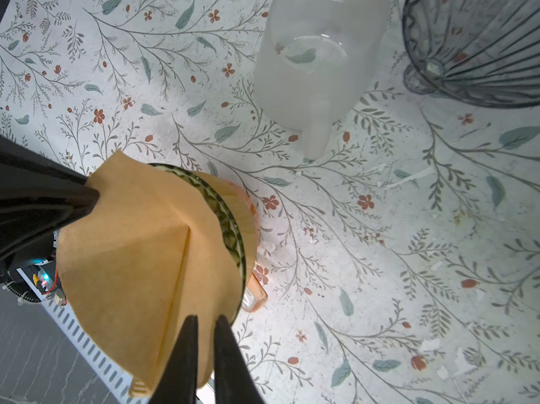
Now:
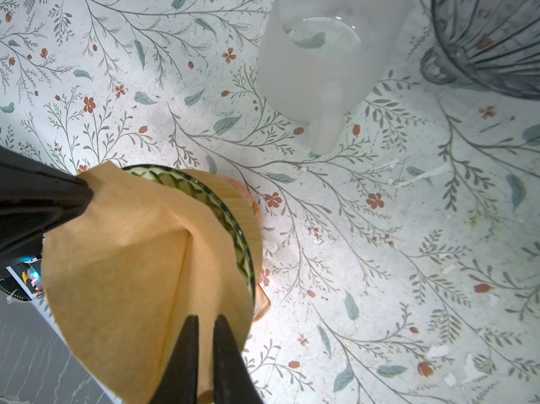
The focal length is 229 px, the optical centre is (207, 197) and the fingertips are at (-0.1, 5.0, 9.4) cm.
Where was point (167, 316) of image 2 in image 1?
[169, 303]
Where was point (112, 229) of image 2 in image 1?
[119, 223]
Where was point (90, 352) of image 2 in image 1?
[99, 329]
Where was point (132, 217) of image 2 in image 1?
[136, 212]
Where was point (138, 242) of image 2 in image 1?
[142, 234]
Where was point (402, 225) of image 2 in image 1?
[392, 225]
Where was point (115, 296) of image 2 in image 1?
[120, 283]
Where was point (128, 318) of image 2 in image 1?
[132, 302]
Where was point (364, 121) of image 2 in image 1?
[353, 128]
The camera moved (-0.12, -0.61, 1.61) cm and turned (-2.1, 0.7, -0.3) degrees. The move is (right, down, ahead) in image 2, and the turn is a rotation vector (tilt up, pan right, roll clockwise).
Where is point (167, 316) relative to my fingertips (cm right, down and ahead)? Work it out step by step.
Same point in image 1: (169, 303)
Lens distortion: small
With the camera's turn undone = (169, 303) rotated by (2.1, -0.7, 0.3) degrees = (166, 293)
Parallax in y = 293 - 316 = -23 px
Pixels from centre = 293 - 197 = 96 px
Depth = (focal length * move down - pixels from centre * move ahead) / parallax = (229 * (-0.61) - 96 * 1.61) / (-23) = (-139.69 - 154.56) / (-23) = -294.25 / (-23) = 12.8 cm
Right of the camera: about -2.2 cm
Down from the camera: about 6.3 cm
Offset = (right, down, depth) - fingertips = (-2.2, 6.3, 12.8) - (-0.1, 5.0, 9.4) = (-2.1, 1.3, 3.4) cm
Would closing now pinch that exact spot? no
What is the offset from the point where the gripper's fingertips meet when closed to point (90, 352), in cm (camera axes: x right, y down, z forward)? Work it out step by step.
Same point in image 1: (99, 329)
Lens distortion: small
With the camera's turn undone = (99, 329) rotated by (2.1, -0.7, 0.3) degrees = (97, 318)
Parallax in y = 318 - 352 = -34 px
Pixels from centre = 318 - 197 = 121 px
Depth = (focal length * move down - pixels from centre * move ahead) / parallax = (229 * (-0.61) - 121 * 1.61) / (-34) = (-139.69 - 194.81) / (-34) = -334.5 / (-34) = 9.8 cm
Right of the camera: about -5.0 cm
Down from the camera: about 6.3 cm
Offset = (right, down, depth) - fingertips = (-5.0, 6.3, 9.8) - (-0.1, 5.0, 9.4) = (-4.9, 1.3, 0.4) cm
Would closing now pinch that exact spot? maybe
